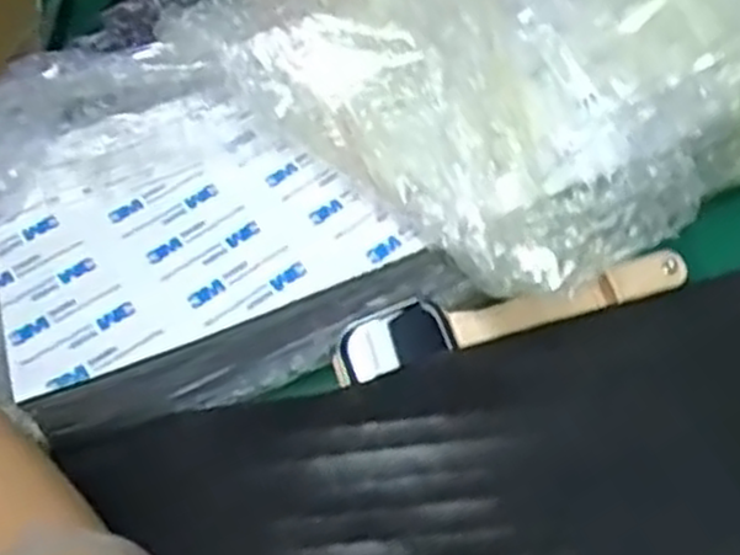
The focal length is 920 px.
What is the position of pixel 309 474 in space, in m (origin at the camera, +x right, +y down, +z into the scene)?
(-0.019, 0.066, 0.320)

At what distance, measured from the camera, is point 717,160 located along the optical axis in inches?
12.83

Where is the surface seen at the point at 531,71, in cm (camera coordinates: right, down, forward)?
(6.3, -8.0, 35.0)

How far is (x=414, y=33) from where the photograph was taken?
1.113 feet

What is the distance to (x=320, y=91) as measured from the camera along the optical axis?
0.338 metres

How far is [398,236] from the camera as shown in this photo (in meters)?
0.325

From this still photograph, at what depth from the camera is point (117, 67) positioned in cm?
36.0

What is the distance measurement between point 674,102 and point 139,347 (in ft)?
0.642

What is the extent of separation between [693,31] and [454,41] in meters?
0.092

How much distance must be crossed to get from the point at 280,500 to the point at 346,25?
0.570 feet

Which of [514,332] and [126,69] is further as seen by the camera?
[126,69]

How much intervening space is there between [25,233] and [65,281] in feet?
0.104

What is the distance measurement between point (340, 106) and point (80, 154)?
10.5 cm

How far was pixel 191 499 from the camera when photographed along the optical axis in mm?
321

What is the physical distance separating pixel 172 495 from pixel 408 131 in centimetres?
14.6

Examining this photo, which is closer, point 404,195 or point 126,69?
point 404,195

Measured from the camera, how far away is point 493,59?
34.4cm

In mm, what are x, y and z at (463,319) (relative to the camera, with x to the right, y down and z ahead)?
(34, 15, 328)

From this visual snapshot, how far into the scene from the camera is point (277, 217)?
34.0 cm

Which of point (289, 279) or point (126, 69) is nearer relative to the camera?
point (289, 279)

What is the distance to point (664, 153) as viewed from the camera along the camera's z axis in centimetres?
31.0
